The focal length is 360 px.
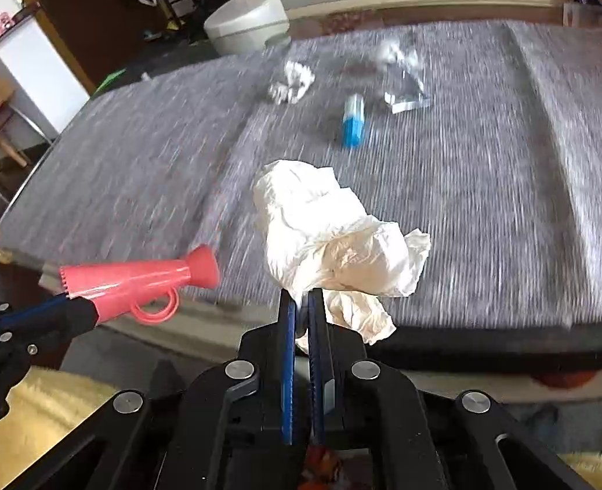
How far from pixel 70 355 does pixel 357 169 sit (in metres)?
0.91

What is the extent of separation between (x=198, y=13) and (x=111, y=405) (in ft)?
7.68

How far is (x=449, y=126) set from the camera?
0.29 meters

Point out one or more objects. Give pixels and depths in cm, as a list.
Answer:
- horn (140, 281): 17.1 cm
- crumpled white tissue wad (333, 238): 12.5 cm
- grey tablecloth (559, 192): 21.3 cm

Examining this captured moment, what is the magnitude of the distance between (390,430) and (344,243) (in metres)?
0.07

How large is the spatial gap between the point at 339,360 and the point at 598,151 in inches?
11.61

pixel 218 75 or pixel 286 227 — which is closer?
pixel 286 227

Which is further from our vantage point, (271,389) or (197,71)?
(197,71)

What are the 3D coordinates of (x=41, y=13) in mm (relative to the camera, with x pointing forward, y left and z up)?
(1180, 1356, 1160)

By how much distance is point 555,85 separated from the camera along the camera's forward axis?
0.884 ft

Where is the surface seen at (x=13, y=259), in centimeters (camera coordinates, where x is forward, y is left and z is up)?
(43.6, 45.9, -3.5)

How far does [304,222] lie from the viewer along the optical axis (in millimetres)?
126

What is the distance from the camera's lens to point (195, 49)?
61.3 centimetres

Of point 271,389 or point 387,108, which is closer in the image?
point 271,389

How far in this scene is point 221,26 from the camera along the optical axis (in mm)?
1137

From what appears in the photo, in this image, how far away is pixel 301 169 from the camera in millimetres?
135

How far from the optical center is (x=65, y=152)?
0.55m

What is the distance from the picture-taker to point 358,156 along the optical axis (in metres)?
0.30
